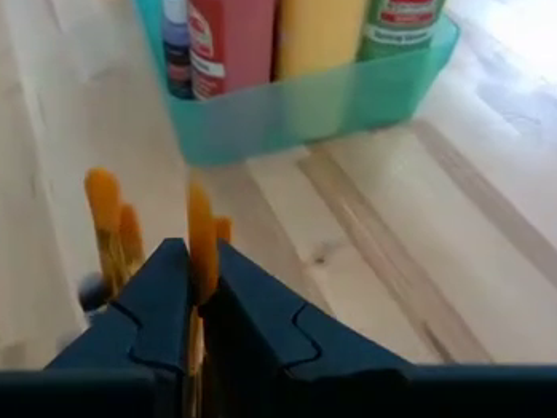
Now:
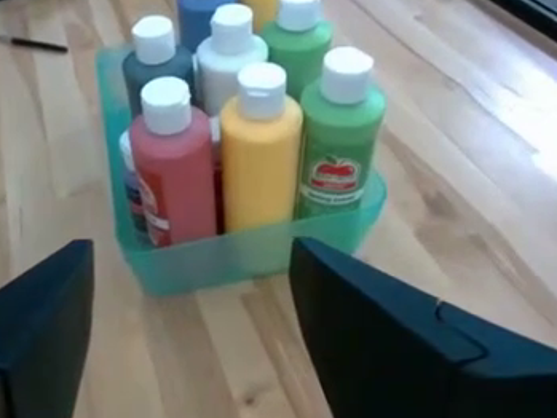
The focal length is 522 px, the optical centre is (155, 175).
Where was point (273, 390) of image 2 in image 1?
[345, 246]
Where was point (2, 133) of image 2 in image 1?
[8, 24]
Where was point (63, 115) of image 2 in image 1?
[74, 4]
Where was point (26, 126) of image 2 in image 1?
[34, 17]
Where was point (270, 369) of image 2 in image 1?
[338, 228]
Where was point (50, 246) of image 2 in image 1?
[77, 127]
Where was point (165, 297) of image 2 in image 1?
[212, 167]
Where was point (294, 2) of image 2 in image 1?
out of view
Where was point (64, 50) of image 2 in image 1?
out of view
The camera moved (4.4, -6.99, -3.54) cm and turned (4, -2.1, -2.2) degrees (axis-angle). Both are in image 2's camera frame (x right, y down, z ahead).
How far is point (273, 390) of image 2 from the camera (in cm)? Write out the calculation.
Match in image 1: (345, 246)
Lens distortion: small
Without the rotation = (345, 246) rotated by (-4, 2.1, 2.2) degrees = (366, 293)
Shift in y = 293 - 390 = -97 px
Pixels from centre = 293 - 175 = 118 px
Depth = (focal length · move down - pixels from centre · move ahead) / shift = (522 · (-6.99) - 118 · (-3.54)) / (-97) = (-3648.78 - (-417.72)) / (-97) = -3231.06 / (-97) = 33.3 cm
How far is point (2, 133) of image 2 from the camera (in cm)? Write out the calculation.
Match in image 1: (8, 24)
Lens distortion: small
Without the rotation = (8, 24) rotated by (-4, 2.1, 2.2) degrees = (36, 59)
Shift in y = 59 - 133 = -74 px
Pixels from centre = 59 - 175 = -116 px
Depth = (focal length · move down - pixels from centre · move ahead) / shift = (522 · (-6.99) - (-116) · (-3.54)) / (-74) = (-3648.78 - 410.64) / (-74) = -4059.42 / (-74) = 54.9 cm
